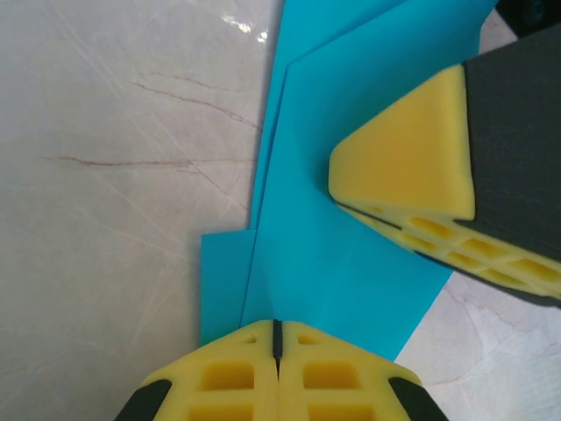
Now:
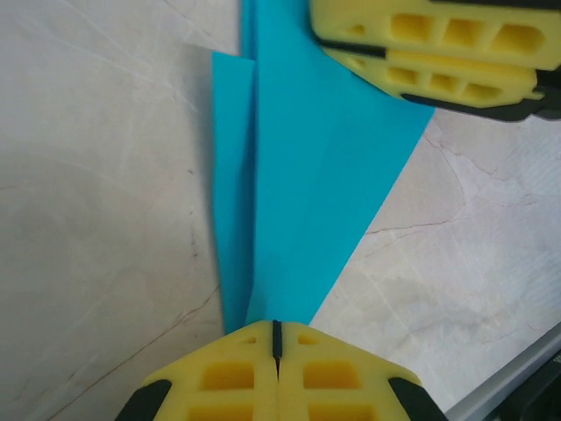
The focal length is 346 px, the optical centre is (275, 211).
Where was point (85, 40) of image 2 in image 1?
[128, 223]
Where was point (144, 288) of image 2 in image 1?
out of view
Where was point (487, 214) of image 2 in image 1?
[505, 368]
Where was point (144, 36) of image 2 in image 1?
[185, 215]
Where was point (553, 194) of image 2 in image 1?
out of view
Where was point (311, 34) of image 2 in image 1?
moved
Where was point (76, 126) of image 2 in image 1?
[101, 306]
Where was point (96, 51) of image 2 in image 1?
[136, 232]
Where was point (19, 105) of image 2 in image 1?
[52, 289]
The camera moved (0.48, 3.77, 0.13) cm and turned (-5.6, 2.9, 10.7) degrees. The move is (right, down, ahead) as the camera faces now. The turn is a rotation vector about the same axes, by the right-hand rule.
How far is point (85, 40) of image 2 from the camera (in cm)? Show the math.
Match in image 1: (128, 223)
Lens distortion: small
Without the rotation = (128, 223) rotated by (5.6, -2.9, -10.7) degrees = (109, 219)
Disparity in y = 219 - 40 = 179 px
Pixels from centre = 219 - 211 = 8 px
Depth = (focal length * move down - pixels from centre * move ahead) / disparity = (346 * 3.77 - 8 * 0.13) / 179 = (1304.42 - 1.04) / 179 = 1303.38 / 179 = 7.3 cm
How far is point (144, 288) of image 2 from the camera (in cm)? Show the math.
Match in image 1: out of view, so can't triangulate
Depth ~ 8.1 cm
